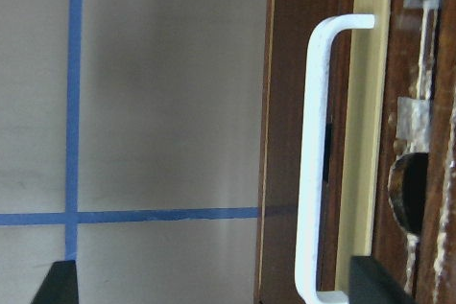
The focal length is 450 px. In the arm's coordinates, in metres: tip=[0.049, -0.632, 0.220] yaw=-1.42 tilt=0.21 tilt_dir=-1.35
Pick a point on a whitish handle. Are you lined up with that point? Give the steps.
Whitish handle: at (329, 303)
Spot straight below the gripper: (137, 151)
Offset right in the image ≈ 0.088 m
Offset up in the image ≈ -0.063 m
Image right, in the arm's axes = (cos(yaw), sin(yaw)) = (cos(-1.42), sin(-1.42)) = (0.150, -0.989)
Image up, in the arm's axes = (-sin(yaw), cos(yaw)) = (0.989, 0.150)
Move = offset right · image right + offset up · image up = 0.088 · (0.150, -0.989) + (-0.063) · (0.989, 0.150) = (-0.049, -0.096) m
Target = tip + move = (0.049, -0.632) + (-0.049, -0.096) = (0.000, -0.728) m
Distance to move = √((-0.049)² + (-0.096)²) = 0.108 m
Lined up (within 0.02 m)? 0.108 ≥ 0.02, so no
